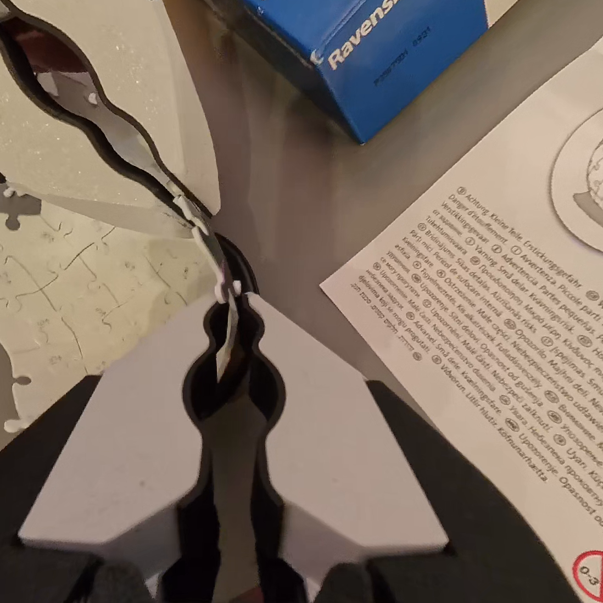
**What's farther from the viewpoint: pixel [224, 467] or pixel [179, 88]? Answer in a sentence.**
Of the two, pixel [224, 467] and pixel [179, 88], the farther is pixel [224, 467].

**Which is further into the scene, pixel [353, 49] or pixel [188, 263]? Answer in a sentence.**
Comparing how far pixel [353, 49] and pixel [188, 263] are from the camera, the farther is pixel [188, 263].

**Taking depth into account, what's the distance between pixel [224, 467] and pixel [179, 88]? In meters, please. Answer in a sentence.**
The estimated distance from pixel [179, 88] to pixel [224, 467] is 0.127 metres.

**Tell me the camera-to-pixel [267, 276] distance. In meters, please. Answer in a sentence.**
The depth of pixel [267, 276] is 0.178 metres.

